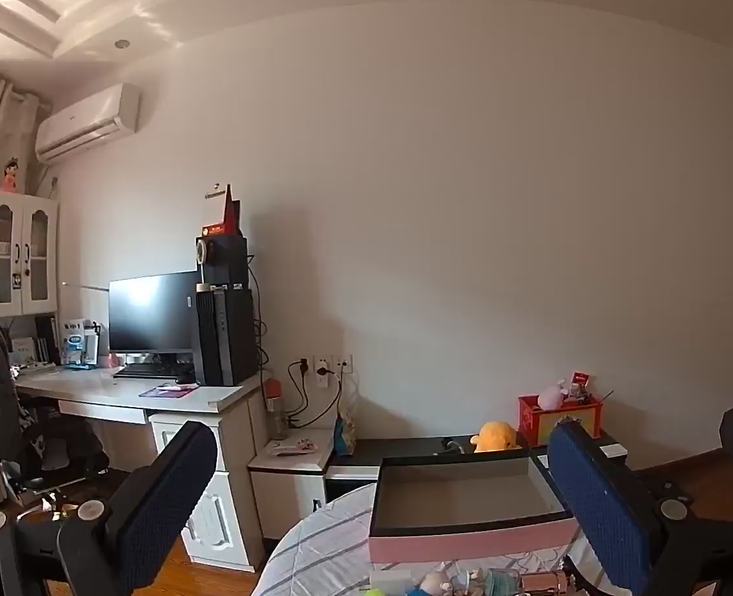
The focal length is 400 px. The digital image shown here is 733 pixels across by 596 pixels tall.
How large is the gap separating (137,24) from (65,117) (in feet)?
2.442

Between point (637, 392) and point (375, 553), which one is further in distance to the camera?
point (637, 392)

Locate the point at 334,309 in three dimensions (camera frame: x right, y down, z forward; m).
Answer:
(-0.139, 0.049, 1.749)

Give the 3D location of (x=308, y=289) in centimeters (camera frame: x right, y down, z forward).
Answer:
(-25.9, -3.6, 176.2)

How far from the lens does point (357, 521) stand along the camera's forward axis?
0.570 m

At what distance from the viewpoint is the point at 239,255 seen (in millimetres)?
1614

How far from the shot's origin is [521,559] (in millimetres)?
422

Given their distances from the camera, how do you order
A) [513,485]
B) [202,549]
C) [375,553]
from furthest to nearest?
[202,549] > [513,485] > [375,553]

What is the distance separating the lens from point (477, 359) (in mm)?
1686

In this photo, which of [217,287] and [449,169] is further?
[449,169]

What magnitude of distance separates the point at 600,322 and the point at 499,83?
4.075 ft

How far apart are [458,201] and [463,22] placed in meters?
1.022

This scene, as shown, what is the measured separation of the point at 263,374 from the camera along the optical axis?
171.2 centimetres

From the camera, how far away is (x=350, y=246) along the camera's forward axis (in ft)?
5.724

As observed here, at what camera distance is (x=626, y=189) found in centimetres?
161.1

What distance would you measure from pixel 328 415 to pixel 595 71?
7.250 feet

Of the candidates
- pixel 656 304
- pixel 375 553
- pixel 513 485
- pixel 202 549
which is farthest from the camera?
pixel 656 304

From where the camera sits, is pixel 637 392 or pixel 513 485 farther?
pixel 637 392

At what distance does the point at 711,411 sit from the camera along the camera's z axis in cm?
154.1

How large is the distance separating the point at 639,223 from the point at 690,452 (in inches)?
51.65

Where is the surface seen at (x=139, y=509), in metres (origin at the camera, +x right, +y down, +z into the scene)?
(-0.051, 0.046, 0.069)

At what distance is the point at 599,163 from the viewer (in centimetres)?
162.6

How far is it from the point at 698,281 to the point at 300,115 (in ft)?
7.224
